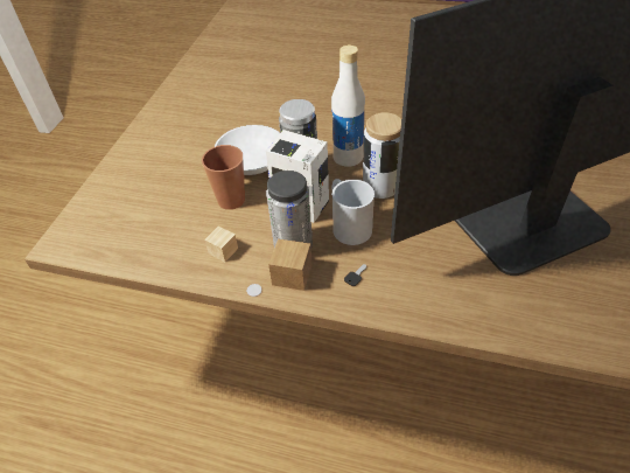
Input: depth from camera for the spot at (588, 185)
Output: ~101.5cm
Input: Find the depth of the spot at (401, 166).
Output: ~70.6cm
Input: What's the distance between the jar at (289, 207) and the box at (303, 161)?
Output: ~9.5cm
